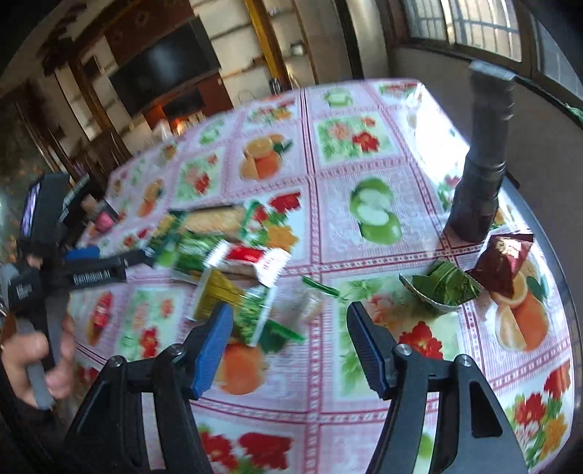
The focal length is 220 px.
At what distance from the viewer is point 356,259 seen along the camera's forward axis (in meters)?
0.189

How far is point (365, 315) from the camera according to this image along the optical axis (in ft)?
0.317

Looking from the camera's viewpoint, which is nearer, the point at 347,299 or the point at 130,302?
the point at 347,299

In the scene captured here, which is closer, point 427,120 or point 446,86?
point 427,120

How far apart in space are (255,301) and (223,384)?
7.5 centimetres

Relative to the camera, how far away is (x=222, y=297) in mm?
170

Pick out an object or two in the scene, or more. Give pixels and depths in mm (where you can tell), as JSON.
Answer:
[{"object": "green wrapper", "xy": [446, 288], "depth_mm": 118}, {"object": "tall black cylinder", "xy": [481, 160]}, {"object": "maroon wrapper", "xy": [505, 261]}]

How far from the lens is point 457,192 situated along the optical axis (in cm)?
15.3

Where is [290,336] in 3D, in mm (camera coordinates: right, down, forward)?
(1, 64, 152)

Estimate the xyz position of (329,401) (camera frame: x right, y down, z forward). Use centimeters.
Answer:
(2.8, 10.5, 12.4)

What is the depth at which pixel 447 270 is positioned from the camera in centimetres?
12.5

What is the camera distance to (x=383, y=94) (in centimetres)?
29.8

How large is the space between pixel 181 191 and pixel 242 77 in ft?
7.092

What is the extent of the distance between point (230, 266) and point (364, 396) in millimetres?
154

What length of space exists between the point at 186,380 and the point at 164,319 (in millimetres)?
173

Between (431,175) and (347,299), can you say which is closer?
(347,299)

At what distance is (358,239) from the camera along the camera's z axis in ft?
0.661

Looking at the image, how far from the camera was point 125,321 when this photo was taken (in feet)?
0.699
